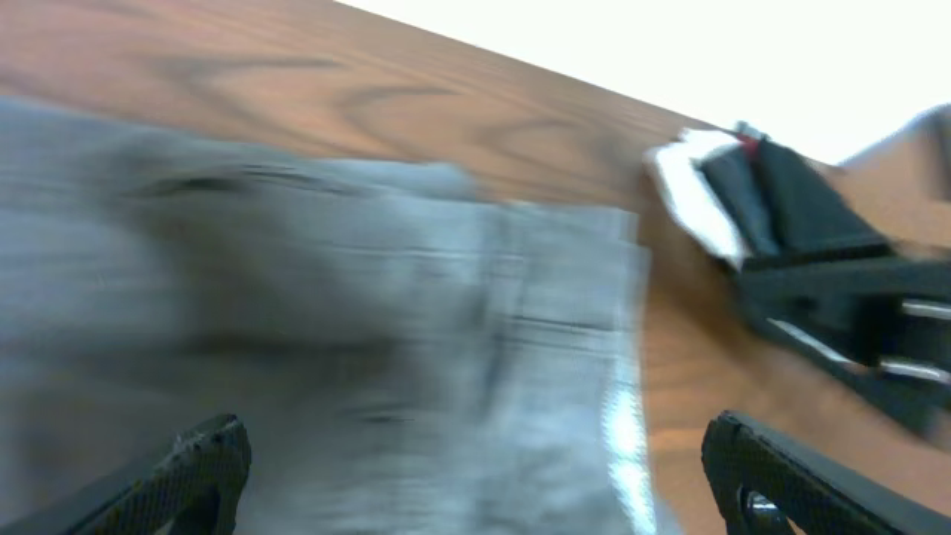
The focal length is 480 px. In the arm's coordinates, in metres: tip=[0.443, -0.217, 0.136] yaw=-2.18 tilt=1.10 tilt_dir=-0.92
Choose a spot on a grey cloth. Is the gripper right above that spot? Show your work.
Grey cloth: at (315, 296)
Where the gripper would land: (294, 502)
Gap right in the picture ≈ -0.011 m (measured in the arm's xy plane; from this camera angle, the point appears right of the landing spot)
Gap up in the picture ≈ 0.092 m
Picture right, in the arm's axes = (cos(yaw), sin(yaw)) = (cos(-2.18), sin(-2.18)) = (-0.572, -0.820)
Picture up, in the arm's axes = (-sin(yaw), cos(yaw)) = (0.820, -0.572)
Move = gap right * picture right + gap up * picture up = -0.011 * (-0.572, -0.820) + 0.092 * (0.820, -0.572) = (0.082, -0.044) m
Target = tip + move = (0.443, -0.217) + (0.082, -0.044) = (0.525, -0.261) m
Length of the move = sqrt(0.082^2 + (-0.044)^2) = 0.093 m
Lined up (within 0.02 m)? 0.093 >= 0.02, so no
